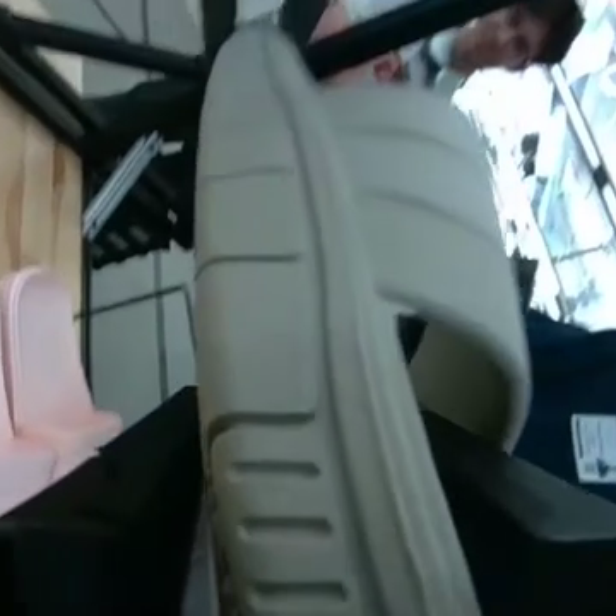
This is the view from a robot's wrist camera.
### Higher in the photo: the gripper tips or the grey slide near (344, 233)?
The grey slide near (344, 233)

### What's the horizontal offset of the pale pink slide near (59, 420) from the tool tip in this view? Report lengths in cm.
left 14.7

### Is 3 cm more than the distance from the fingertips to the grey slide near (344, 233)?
No

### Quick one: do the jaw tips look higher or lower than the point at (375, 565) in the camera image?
Higher

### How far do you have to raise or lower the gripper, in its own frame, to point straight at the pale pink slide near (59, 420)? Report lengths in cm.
down 16.4

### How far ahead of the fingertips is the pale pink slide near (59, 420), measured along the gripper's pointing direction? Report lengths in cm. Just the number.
27.0

